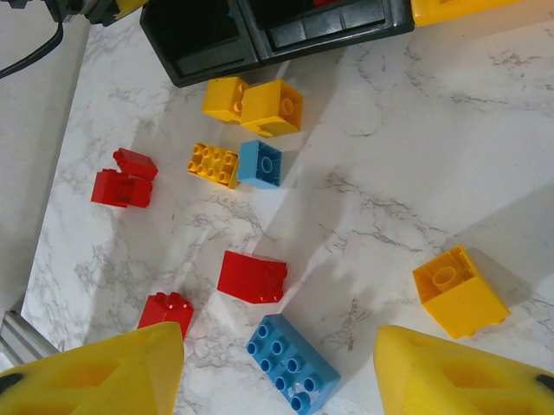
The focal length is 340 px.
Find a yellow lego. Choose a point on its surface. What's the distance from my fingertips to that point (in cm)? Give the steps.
Where the fingertips would meet: at (279, 341), depth ≈ 9.3 cm
Yellow lego: at (459, 290), depth ≈ 16.5 cm
Forward = object depth - fingertip depth = 16.5 - 9.3 = 7.2 cm
Right of the fingertips ≈ 8.9 cm
Down from the fingertips ≈ 0.3 cm
Straight-line distance = √(forward² + right² + down²) = √(7.2² + 8.9² + 0.3²) = 11.5 cm
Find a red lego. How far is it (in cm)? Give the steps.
Position in the image: (252, 277)
Opposite edges: (220, 273), (283, 286)
Apparent size = √((283 - 220)² + (286 - 273)²) = 64 px
Actual size ≈ 4.9 cm
Depth = focal length × actual size / apparent size = 340 × 4.9 / 64 = 26.0 cm
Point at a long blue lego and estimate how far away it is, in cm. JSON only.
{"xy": [290, 363], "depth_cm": 22.4}
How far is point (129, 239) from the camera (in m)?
0.410
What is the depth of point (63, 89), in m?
0.649
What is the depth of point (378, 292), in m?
0.219
